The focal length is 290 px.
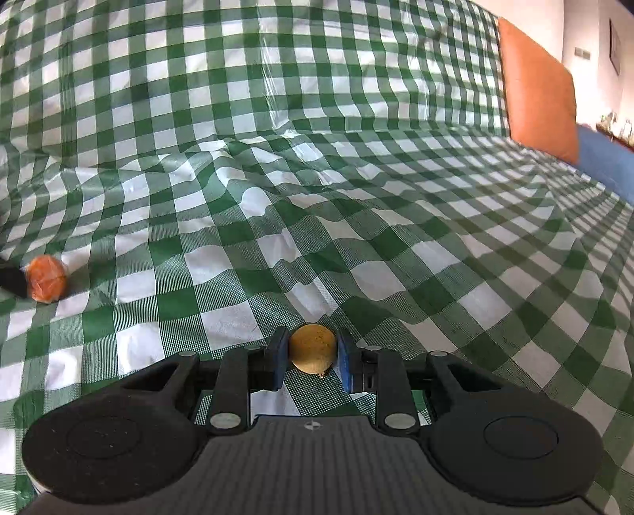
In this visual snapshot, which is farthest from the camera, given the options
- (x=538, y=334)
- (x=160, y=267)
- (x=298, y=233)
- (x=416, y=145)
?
(x=416, y=145)

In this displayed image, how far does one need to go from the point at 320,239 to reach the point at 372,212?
0.064m

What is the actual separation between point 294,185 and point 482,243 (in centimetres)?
19.3

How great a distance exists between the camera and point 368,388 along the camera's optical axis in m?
0.092

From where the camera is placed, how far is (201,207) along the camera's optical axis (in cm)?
26.1

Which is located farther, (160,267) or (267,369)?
(160,267)

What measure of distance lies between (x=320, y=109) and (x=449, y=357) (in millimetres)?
447

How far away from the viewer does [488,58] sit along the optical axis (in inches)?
21.11

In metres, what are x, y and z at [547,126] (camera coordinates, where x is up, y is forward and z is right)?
(0.391, 0.571, 0.650)

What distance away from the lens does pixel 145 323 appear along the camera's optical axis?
0.157 metres

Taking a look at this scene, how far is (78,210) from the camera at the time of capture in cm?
26.0

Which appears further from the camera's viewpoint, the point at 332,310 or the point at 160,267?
the point at 160,267

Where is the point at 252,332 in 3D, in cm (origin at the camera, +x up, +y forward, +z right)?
(-3.7, 16.1, -3.5)

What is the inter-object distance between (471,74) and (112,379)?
0.822m

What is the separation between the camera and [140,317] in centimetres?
16.1

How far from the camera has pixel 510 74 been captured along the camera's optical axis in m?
0.554

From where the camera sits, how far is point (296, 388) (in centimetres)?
13.2

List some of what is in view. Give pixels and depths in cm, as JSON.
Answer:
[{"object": "wrinkled cloth", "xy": [356, 178], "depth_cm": 32.5}, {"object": "orange cushion", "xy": [538, 91], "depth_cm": 53.3}, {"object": "small round yellow-brown fruit", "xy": [312, 348], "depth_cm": 12.7}]
